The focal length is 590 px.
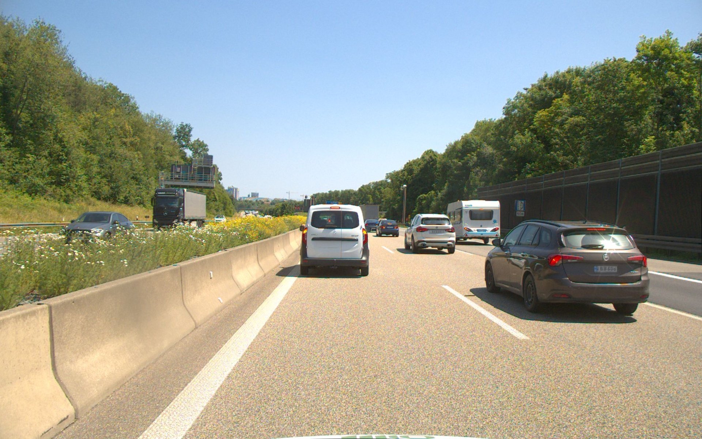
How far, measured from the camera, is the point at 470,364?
20.2 feet

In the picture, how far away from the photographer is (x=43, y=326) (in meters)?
4.15

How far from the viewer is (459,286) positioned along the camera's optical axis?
13.4 metres

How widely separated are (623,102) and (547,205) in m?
8.50

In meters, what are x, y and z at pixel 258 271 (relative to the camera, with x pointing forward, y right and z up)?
(14.04, -2.33, -1.27)

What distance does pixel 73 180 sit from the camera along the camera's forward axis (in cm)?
7120

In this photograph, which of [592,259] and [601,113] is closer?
[592,259]

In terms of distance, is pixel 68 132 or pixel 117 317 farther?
pixel 68 132

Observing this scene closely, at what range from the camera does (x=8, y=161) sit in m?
55.1

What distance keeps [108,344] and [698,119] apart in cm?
4083

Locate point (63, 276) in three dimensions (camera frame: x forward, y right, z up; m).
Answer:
(6.13, -3.05, -0.59)

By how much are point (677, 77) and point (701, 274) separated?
95.0 feet

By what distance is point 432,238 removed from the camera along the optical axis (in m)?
25.0

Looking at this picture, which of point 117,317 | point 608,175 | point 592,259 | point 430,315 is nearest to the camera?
point 117,317

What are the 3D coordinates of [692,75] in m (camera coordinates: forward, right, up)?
(39.63, 22.56, 8.99)

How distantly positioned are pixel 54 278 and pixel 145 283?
0.88 metres

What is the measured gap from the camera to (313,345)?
7008 mm

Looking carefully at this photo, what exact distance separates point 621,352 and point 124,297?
217 inches

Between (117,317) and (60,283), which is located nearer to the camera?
(117,317)

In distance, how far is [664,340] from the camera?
7614mm

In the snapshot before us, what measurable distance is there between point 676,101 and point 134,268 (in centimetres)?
4534

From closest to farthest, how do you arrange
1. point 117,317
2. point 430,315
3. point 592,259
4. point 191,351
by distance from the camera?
point 117,317 → point 191,351 → point 592,259 → point 430,315

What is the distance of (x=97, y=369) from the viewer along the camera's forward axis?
485 cm
